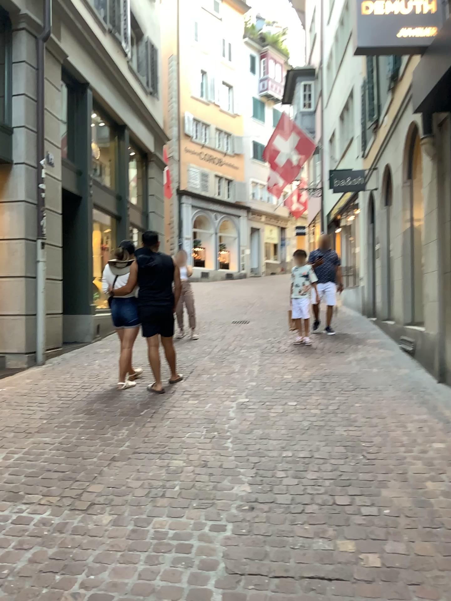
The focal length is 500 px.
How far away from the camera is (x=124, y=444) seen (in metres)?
3.56

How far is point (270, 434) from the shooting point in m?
3.69

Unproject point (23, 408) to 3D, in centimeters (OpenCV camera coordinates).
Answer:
(-177, 101, 440)

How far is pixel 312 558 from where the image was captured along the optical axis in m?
2.18

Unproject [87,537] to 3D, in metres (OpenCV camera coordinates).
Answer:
(-0.65, 1.16, 2.37)

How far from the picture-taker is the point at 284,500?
2689 mm

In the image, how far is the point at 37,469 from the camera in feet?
10.3

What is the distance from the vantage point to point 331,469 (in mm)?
3057

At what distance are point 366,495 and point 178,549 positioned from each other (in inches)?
42.6

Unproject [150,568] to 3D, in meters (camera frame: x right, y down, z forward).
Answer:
(-0.32, 1.17, 2.13)

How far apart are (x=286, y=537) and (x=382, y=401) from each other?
7.73 feet

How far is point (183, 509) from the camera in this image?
2.61 m

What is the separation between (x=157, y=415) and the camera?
166 inches

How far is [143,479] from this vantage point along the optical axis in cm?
298

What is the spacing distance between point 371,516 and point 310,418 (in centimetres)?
154
